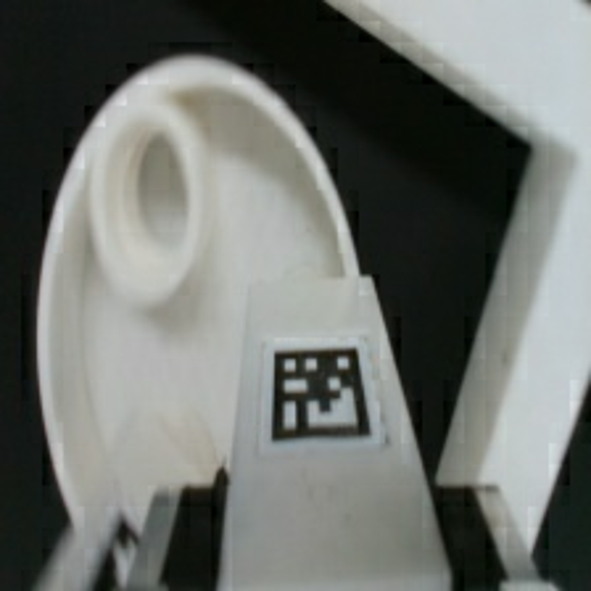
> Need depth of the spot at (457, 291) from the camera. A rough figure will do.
Maybe 15 centimetres.
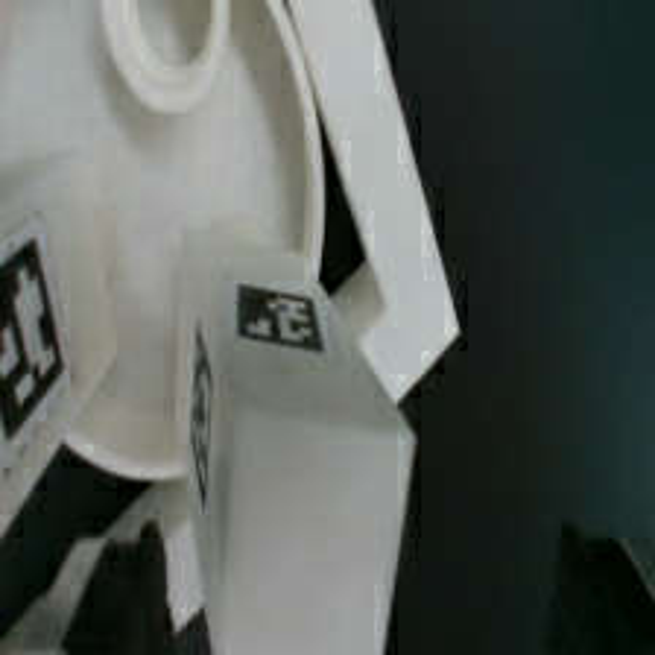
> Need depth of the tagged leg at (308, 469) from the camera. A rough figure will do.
Maybe 9 centimetres.
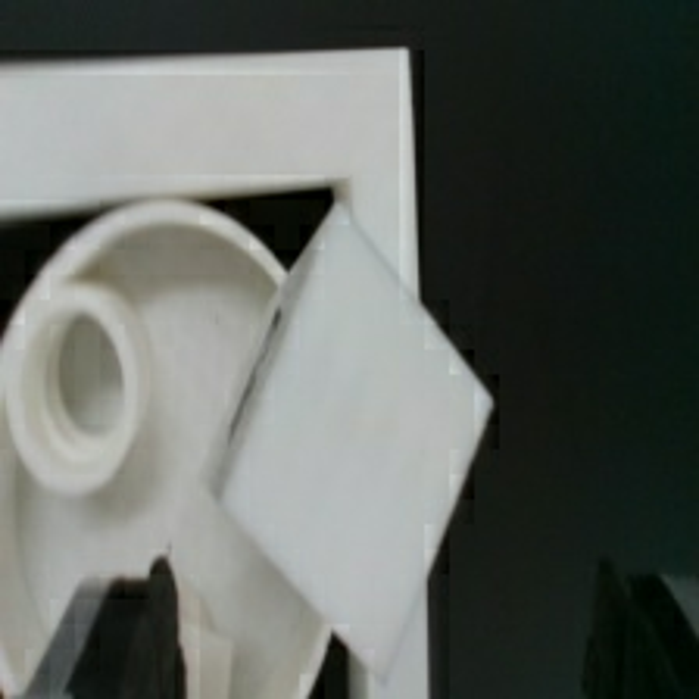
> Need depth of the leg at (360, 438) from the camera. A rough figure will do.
Maybe 8 centimetres.
